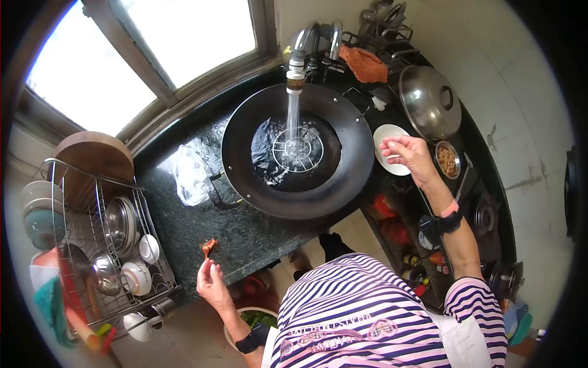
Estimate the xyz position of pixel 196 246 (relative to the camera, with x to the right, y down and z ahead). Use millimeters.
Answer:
(-303, 166, 522)

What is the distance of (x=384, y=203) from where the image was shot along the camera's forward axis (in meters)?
1.086

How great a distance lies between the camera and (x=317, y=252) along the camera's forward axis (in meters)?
1.326

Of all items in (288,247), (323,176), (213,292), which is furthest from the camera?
(323,176)

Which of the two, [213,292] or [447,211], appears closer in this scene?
[447,211]

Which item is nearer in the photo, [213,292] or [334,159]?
[213,292]

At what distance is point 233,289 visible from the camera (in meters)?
1.022

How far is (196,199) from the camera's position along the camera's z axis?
51.6 cm

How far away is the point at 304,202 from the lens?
52.6cm

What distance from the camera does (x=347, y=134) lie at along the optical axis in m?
0.578

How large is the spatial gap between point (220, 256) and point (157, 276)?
249 millimetres

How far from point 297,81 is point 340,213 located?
15.72 inches

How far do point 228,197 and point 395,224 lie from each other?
103.6cm

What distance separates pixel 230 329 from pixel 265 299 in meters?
0.721

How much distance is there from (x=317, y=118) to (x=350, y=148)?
0.165 meters

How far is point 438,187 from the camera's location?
26.8 cm

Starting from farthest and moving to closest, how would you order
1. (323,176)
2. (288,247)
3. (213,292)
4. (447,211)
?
(323,176)
(288,247)
(213,292)
(447,211)

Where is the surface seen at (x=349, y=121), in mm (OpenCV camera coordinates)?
(185, -235, 566)

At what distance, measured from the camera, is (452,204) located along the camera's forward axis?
0.262 meters

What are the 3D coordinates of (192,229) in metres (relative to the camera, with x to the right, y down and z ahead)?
(-0.319, 0.112, 0.531)

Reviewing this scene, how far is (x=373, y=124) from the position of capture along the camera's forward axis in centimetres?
61.9

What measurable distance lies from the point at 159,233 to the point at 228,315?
40.8 cm
